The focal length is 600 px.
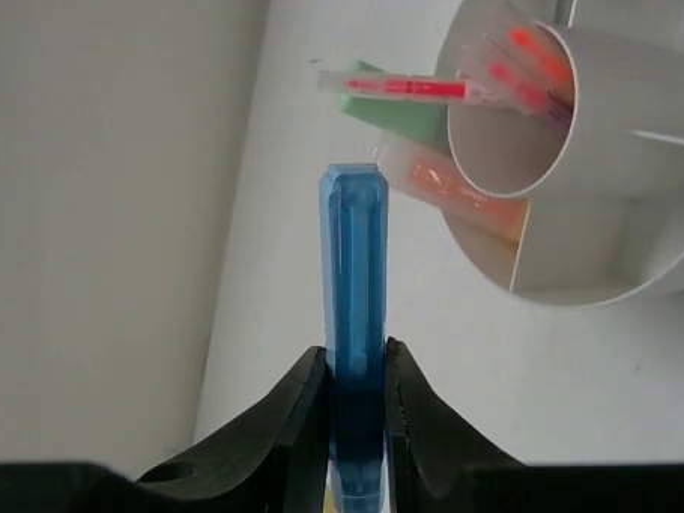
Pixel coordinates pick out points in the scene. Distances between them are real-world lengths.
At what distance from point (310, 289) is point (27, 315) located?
0.382 m

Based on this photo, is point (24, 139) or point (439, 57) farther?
point (24, 139)

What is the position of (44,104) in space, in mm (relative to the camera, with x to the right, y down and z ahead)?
(-293, -149, 608)

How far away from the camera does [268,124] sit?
0.649m

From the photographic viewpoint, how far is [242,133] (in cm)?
72.1

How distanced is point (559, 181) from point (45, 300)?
69.5cm

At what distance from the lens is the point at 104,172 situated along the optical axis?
67.7cm

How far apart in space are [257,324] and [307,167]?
0.217 meters

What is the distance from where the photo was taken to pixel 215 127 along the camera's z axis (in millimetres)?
702

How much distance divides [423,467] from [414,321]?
384mm

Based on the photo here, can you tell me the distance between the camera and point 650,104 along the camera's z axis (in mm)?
201

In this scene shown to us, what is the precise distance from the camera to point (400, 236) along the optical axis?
46.1 cm

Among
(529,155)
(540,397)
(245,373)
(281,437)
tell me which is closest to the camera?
(281,437)

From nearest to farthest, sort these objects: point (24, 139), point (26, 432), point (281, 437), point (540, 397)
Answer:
point (281, 437)
point (540, 397)
point (24, 139)
point (26, 432)

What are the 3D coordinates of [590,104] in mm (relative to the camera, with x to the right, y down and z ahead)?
(79, -48, 185)

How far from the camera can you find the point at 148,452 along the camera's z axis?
0.987 metres

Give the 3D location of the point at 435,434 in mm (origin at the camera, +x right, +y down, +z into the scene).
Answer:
(14, 26, 86)

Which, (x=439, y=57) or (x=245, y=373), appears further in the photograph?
(x=245, y=373)

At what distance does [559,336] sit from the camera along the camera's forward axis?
1.104 ft

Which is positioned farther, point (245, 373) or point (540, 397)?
point (245, 373)

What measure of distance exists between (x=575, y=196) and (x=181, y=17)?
0.516m

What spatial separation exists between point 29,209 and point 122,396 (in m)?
0.341

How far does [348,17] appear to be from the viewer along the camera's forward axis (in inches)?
19.87
